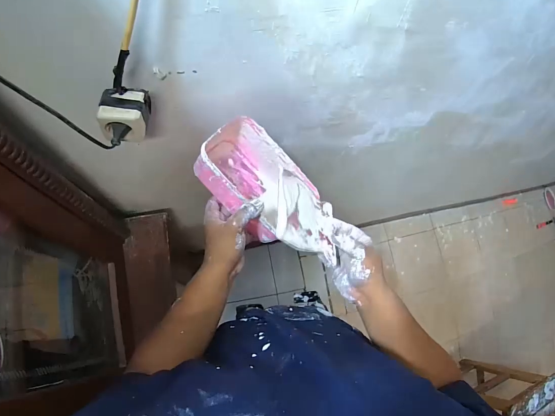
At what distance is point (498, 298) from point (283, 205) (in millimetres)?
1906

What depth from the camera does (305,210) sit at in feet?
1.34

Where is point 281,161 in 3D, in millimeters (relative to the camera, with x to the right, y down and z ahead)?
(7, -73, 491)

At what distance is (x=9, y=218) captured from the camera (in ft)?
1.09

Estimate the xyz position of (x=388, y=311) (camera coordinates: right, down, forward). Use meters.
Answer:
(0.152, 0.135, 0.381)

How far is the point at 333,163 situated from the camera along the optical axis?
31.44 inches

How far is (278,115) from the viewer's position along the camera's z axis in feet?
1.90

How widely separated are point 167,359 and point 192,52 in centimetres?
41.9

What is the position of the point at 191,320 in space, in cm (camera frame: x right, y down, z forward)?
(-11.3, 15.2, 38.5)

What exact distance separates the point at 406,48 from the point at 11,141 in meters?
0.62

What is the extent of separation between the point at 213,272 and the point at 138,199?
0.46 meters

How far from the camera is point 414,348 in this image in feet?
1.21

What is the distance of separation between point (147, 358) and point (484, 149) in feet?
3.79

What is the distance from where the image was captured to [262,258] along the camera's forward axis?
1432 millimetres

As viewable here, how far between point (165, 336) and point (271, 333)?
14.7 centimetres

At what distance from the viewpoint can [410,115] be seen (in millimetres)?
648

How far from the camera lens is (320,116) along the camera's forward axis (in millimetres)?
602

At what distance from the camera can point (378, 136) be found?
71.7 centimetres
